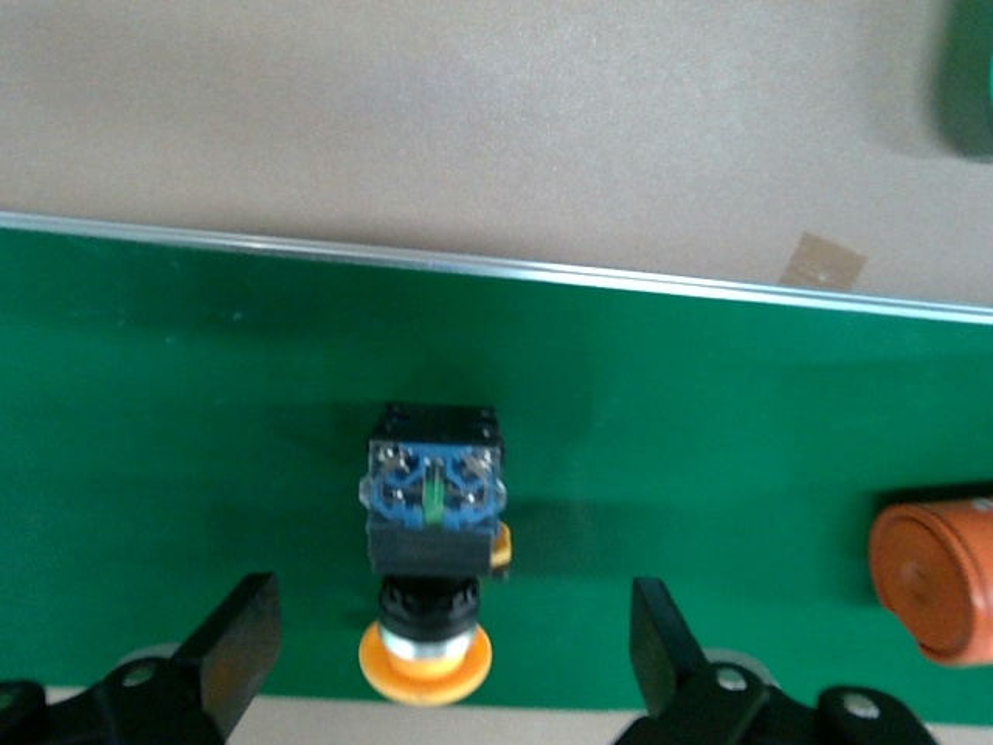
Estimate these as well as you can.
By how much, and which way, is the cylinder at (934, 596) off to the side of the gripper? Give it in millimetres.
140 millimetres to the right
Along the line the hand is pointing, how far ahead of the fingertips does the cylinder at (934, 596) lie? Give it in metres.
0.010 metres
